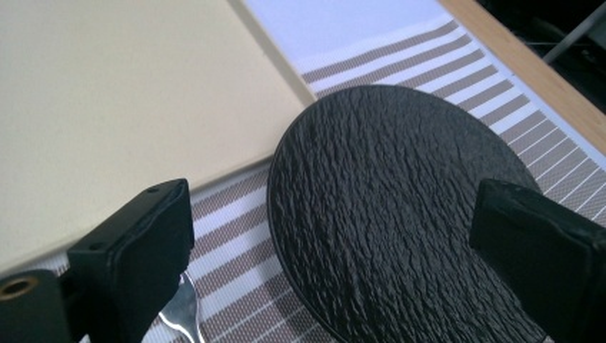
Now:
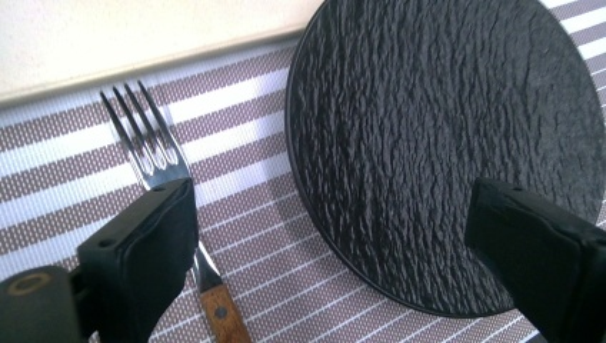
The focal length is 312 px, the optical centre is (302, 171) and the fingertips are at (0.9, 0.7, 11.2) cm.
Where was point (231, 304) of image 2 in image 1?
out of view
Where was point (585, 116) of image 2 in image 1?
[516, 174]
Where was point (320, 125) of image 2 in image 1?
[300, 225]
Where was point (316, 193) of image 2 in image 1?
[307, 284]
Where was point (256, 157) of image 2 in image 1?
[251, 264]
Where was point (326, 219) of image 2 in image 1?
[320, 306]
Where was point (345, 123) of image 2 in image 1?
[320, 220]
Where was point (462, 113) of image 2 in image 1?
[417, 192]
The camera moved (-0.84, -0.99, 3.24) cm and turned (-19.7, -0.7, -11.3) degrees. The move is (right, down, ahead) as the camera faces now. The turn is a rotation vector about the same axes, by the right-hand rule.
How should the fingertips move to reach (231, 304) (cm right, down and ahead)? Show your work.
Same point in image 1: out of view, so can't triangulate
Depth ≈ 14.7 cm
Right of the camera = (x − centre x) × depth / focal length = (231 − 302) × 14.7 / 312 = -3.3 cm
Down from the camera = (y − centre y) × depth / focal length = (304 − 171) × 14.7 / 312 = 6.3 cm
Offset = (right, down, depth) − fingertips = (-3.3, 6.3, 14.7) − (0.9, 0.7, 11.2) = (-4.2, 5.6, 3.5) cm
If I closed now, would that point be between the fingertips? no
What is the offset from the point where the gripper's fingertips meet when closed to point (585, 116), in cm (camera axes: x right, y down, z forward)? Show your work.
Same point in image 1: (516, 174)
Lens distortion: small
Without the rotation = (516, 174) rotated by (19.7, 0.7, 11.3) degrees = (535, 109)
Parallax in x = 535 − 585 = -50 px
Pixels from centre = 535 − 302 = 233 px
Depth = (focal length × move right − pixels from centre × move ahead) / parallax = (312 × (-0.84) − 233 × 3.24) / (-50) = (-262.08 − 754.92) / (-50) = -1017 / (-50) = 20.3 cm
Right of the camera ≈ 18.6 cm
Down from the camera ≈ -3.6 cm
Offset = (right, down, depth) − fingertips = (18.6, -3.6, 20.3) − (0.9, 0.7, 11.2) = (17.7, -4.3, 9.1) cm
If I closed now, would that point be between the fingertips? no
